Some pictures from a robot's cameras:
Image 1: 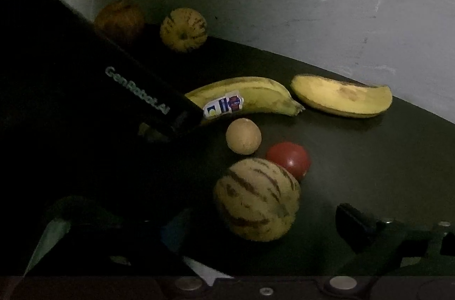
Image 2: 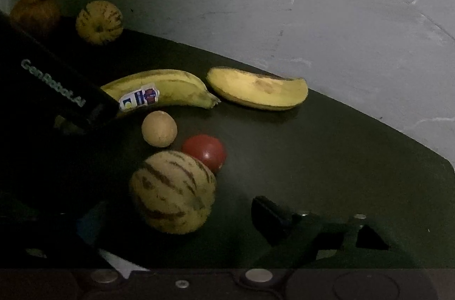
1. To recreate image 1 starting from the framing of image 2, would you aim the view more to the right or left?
left
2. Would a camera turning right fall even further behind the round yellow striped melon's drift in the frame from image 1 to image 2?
yes
